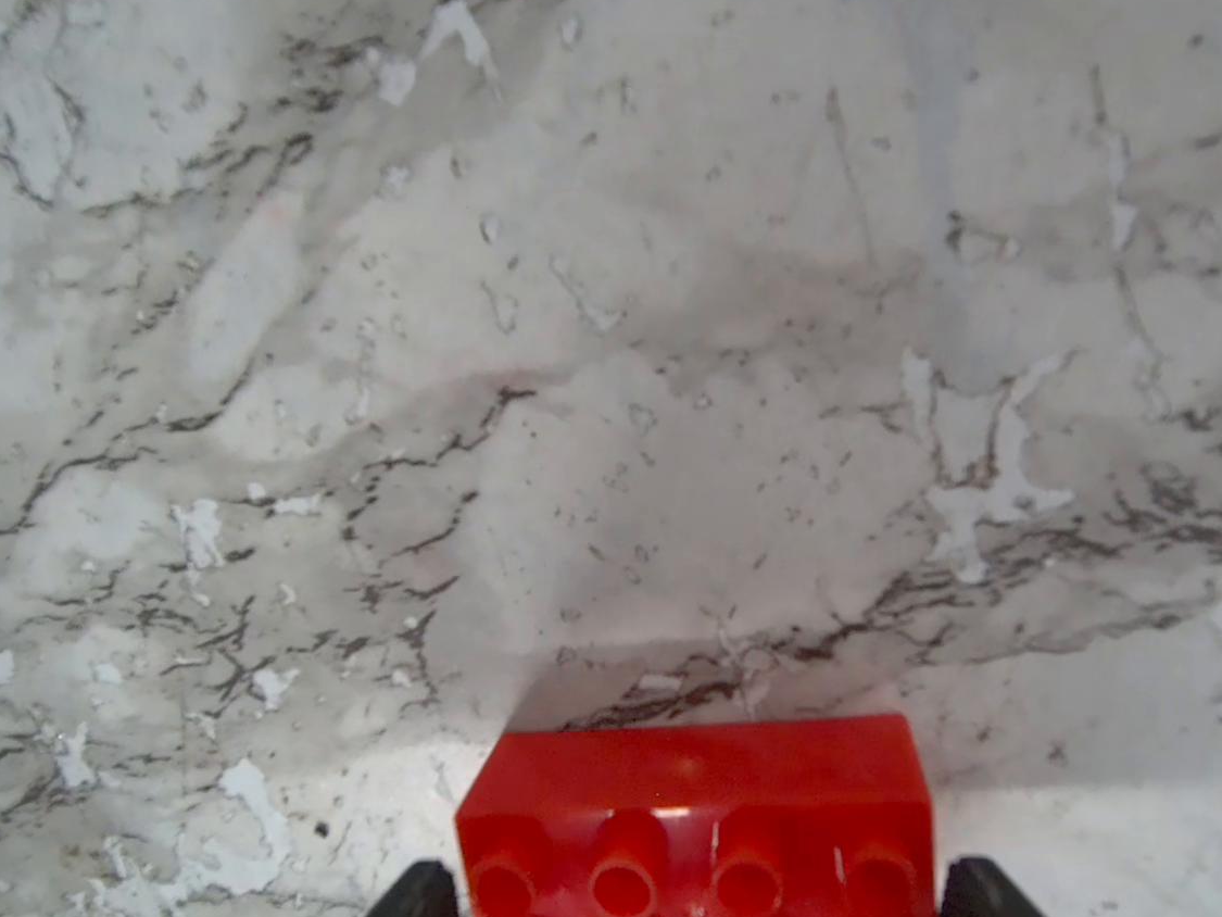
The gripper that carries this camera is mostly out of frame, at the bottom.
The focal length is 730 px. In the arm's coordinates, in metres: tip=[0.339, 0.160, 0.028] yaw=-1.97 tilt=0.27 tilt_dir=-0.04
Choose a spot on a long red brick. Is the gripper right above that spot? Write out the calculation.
Long red brick: at (697, 838)
Going straight down, the gripper lands at: (683, 906)
Gap right in the image: about 0.001 m
Gap up in the image: about 0.009 m
Image right, in the arm's axes = (cos(yaw), sin(yaw)) = (cos(-1.97), sin(-1.97)) = (-0.389, -0.921)
Image up, in the arm's axes = (-sin(yaw), cos(yaw)) = (0.921, -0.389)
Move = gap right * image right + gap up * image up = 0.001 * (-0.389, -0.921) + 0.009 * (0.921, -0.389) = (0.008, -0.004) m
New position = tip + move = (0.339, 0.160) + (0.008, -0.004) = (0.347, 0.156) m
Distance to move = sqrt(0.008^2 + (-0.004)^2) = 0.009 m
Lined up (within 0.02 m)? 0.009 < 0.02, so yes
